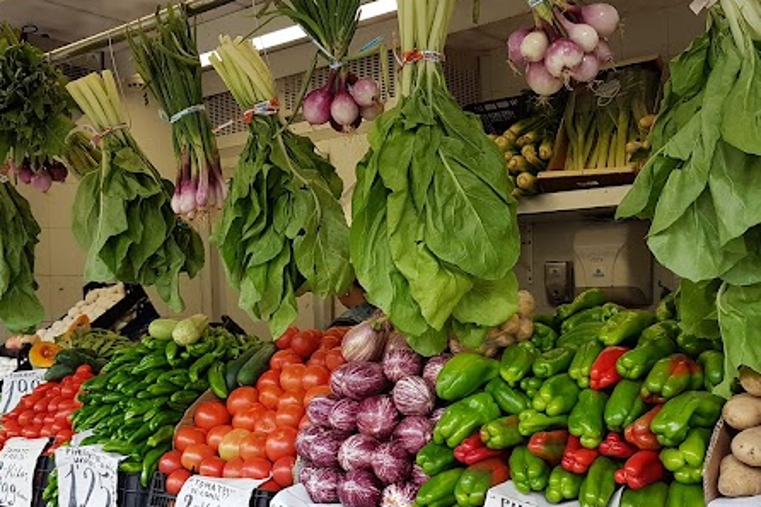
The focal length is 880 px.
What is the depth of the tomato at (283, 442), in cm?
222.6
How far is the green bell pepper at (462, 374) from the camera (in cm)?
190.5
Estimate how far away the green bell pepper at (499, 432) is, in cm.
176.6
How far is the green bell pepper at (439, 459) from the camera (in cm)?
182.4
